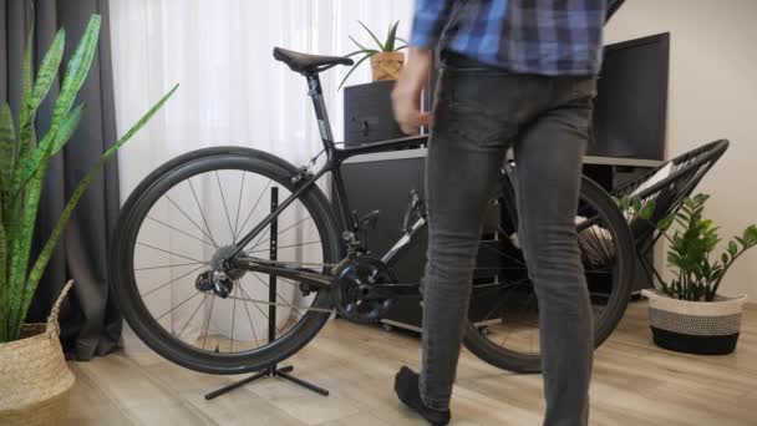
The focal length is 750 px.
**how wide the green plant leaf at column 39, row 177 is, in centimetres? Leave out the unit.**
7.0

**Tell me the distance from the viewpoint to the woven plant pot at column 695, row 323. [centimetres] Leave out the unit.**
251.2

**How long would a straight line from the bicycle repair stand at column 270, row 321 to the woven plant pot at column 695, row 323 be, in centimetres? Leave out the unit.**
141.9

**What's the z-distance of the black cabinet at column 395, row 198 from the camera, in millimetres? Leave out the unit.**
2643

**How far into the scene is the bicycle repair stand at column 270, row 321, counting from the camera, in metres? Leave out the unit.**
2.203

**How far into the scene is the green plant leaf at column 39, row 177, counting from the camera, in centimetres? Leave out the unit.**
178.8

